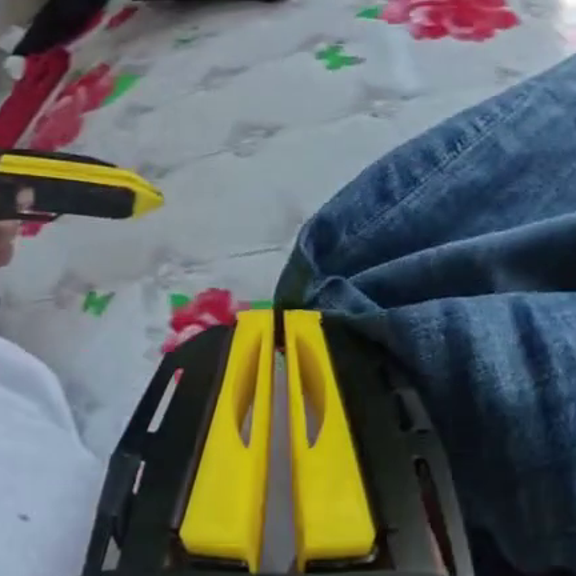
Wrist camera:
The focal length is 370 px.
From the lens, the spot at pixel (x=384, y=144) is about 26.0 centimeters away.
From where the picture was taken, the spot at pixel (x=202, y=111) is about 34.9 centimeters away.
Relative to the camera, the spot at pixel (x=31, y=247) sits at a depth of 37.0 centimeters.
The z-distance from the camera to the spot at pixel (x=310, y=200) is 26.9 centimeters.
The spot at pixel (x=432, y=60) lies at roughly 27.7 centimeters from the camera.
The distance from the spot at pixel (x=31, y=247) to the spot at pixel (x=310, y=200) is 32.5 centimeters.
